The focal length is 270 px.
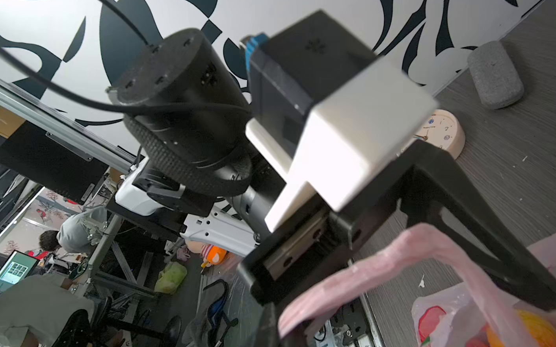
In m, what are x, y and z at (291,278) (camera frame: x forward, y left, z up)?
(0.127, -0.007, -0.047)

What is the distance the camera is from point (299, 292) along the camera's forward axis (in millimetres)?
125

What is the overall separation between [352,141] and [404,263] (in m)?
0.044

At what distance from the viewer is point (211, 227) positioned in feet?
1.389

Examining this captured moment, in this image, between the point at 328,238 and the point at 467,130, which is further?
the point at 467,130

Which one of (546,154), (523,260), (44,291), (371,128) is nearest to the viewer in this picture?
(371,128)

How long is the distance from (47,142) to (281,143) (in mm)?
830

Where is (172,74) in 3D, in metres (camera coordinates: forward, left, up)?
(0.139, 0.055, 0.049)

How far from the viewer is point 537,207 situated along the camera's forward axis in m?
0.361

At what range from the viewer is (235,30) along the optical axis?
0.544 m

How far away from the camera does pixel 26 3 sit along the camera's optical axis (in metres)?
0.489

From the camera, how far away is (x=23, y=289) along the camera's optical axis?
2.148 metres

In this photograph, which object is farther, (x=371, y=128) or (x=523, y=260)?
(x=523, y=260)

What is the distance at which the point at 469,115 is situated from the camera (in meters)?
0.506

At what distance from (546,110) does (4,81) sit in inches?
39.47

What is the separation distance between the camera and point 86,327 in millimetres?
2116

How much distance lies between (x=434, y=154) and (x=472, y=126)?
476 mm
